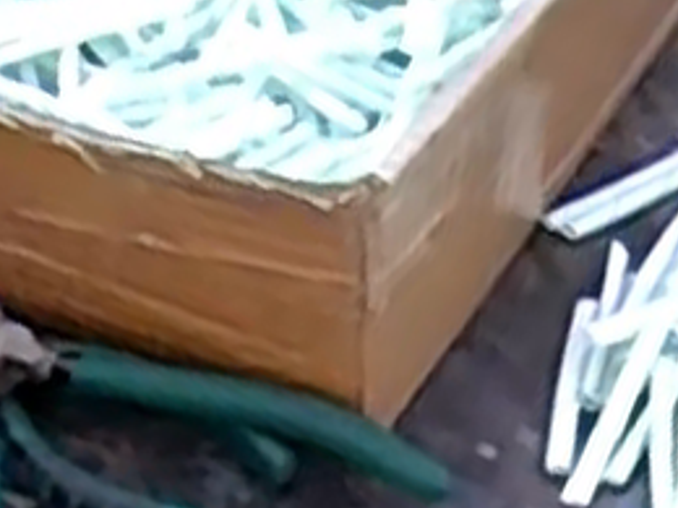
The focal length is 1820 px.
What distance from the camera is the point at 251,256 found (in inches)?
17.36

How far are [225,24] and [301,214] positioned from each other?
16.5 centimetres

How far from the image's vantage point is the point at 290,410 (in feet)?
1.497

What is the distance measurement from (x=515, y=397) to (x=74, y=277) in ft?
0.400

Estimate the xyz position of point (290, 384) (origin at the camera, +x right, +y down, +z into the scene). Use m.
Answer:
(-0.012, 0.033, 0.467)

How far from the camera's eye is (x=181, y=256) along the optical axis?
45.8cm

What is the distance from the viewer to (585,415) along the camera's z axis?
0.486 meters

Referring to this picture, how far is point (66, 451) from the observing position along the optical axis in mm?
476

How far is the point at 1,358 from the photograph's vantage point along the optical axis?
473 mm

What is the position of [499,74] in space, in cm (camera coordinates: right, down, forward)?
(4.0, -4.6, 46.6)

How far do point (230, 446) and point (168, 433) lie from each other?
0.67 inches

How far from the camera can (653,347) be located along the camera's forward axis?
0.496m

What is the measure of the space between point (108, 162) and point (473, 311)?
130 millimetres

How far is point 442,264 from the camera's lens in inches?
19.60

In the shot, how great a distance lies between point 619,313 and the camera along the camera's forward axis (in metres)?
0.508

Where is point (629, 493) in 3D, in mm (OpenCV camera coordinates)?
(72, 59, 469)
